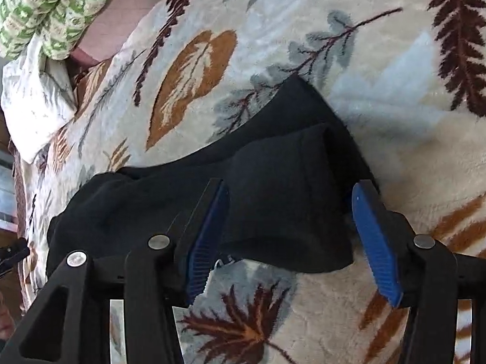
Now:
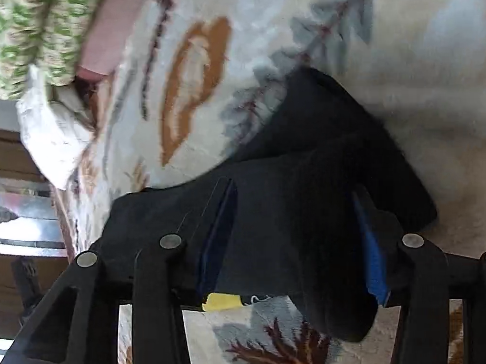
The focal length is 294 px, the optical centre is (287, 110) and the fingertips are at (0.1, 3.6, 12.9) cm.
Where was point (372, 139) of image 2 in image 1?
[337, 134]
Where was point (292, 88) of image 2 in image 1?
[284, 89]
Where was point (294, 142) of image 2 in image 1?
[277, 131]
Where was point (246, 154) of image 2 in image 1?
[234, 139]
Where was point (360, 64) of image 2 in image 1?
[335, 83]
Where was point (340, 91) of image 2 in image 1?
[319, 98]
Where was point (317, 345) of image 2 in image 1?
[268, 309]
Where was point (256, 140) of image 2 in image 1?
[242, 129]
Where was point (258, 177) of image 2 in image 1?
[248, 162]
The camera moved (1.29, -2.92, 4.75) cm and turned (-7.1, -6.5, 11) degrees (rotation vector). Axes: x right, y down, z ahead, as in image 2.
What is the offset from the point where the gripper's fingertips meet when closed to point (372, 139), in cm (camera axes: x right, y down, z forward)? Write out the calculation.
Same point in image 1: (337, 134)
Lens distortion: small
Without the rotation = (337, 134) rotated by (7.1, 6.5, -11) degrees = (372, 84)
Shift in y = 84 - 139 = -55 px
Pixels from centre = 84 - 110 = -26 px
Depth = (focal length * move down - pixels from centre * move ahead) / shift = (294 * (-2.92) - (-26) * 4.75) / (-55) = (-858.48 - (-123.5)) / (-55) = -734.98 / (-55) = 13.4 cm
Right of the camera ≈ 4.0 cm
Down from the camera ≈ 1.4 cm
Offset = (right, down, depth) - fingertips = (4.0, 1.4, 13.4) - (0.1, 3.6, 12.9) = (3.9, -2.2, 0.5) cm
If I closed now, would that point be between the fingertips? no
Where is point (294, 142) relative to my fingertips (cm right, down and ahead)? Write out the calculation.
Same point in image 1: (277, 131)
Lens distortion: small
Without the rotation = (277, 131) rotated by (7.1, 6.5, -11) degrees = (311, 93)
Shift in y = 93 - 142 = -49 px
Pixels from centre = 93 - 110 = -17 px
Depth = (focal length * move down - pixels from centre * move ahead) / shift = (294 * (-2.92) - (-17) * 4.75) / (-49) = (-858.48 - (-80.75)) / (-49) = -777.73 / (-49) = 15.9 cm
Right of the camera = (x - centre x) * depth / focal length = (294 - 287) * 15.9 / 294 = 0.4 cm
Down from the camera = (y - centre y) * depth / focal length = (142 - 110) * 15.9 / 294 = 1.7 cm
Offset = (right, down, depth) - fingertips = (0.4, 1.7, 15.9) - (0.1, 3.6, 12.9) = (0.3, -1.9, 3.0) cm
If I closed now, would that point be between the fingertips? no
